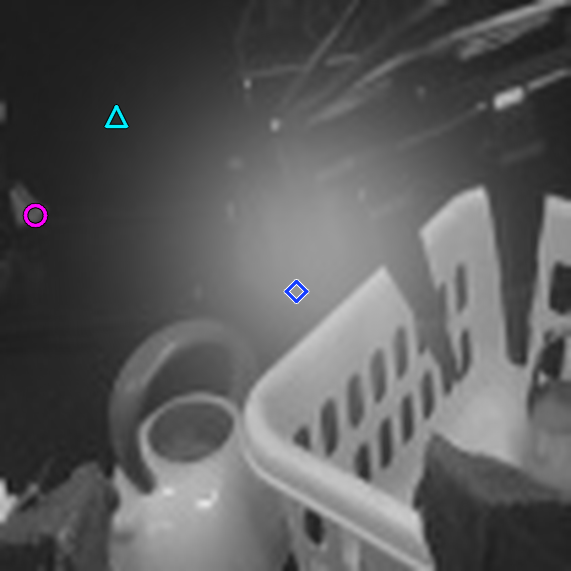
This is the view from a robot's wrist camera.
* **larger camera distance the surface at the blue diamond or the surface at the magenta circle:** The surface at the magenta circle
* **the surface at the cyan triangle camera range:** 82.3 cm
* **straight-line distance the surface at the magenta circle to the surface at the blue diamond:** 30.7 cm
